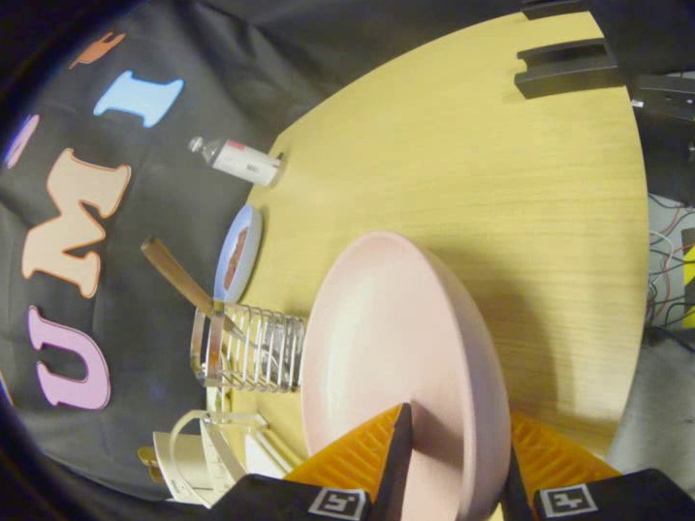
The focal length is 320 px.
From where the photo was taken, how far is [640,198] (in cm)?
9.5

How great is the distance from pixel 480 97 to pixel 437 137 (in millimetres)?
53

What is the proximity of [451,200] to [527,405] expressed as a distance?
154 mm

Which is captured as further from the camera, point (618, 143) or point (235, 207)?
point (235, 207)

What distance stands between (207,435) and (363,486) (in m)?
0.312

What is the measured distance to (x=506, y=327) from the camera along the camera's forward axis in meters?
0.145

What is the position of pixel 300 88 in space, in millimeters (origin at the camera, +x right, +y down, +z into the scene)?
(-214, -656, 926)

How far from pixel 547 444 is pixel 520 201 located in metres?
0.142

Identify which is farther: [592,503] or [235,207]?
[235,207]

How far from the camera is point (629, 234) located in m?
0.098

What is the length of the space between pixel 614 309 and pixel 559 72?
16.3cm

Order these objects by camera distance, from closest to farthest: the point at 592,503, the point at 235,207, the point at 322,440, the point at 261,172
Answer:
the point at 592,503 → the point at 322,440 → the point at 261,172 → the point at 235,207

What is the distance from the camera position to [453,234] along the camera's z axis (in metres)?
0.194

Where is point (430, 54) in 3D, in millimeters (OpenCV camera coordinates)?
(70, -291, 302)

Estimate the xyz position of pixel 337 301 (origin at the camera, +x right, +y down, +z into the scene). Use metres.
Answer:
(-0.008, 0.033, 0.224)

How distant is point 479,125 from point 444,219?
0.087m

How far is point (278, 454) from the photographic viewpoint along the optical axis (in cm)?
29.2

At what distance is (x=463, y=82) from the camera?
0.230 meters

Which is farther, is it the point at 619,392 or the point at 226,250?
the point at 226,250

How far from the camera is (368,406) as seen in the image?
18.7cm

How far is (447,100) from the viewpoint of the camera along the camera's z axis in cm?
24.1

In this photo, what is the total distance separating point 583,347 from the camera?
106 mm

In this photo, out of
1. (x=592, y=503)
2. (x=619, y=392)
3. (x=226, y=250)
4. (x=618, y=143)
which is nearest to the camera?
(x=592, y=503)
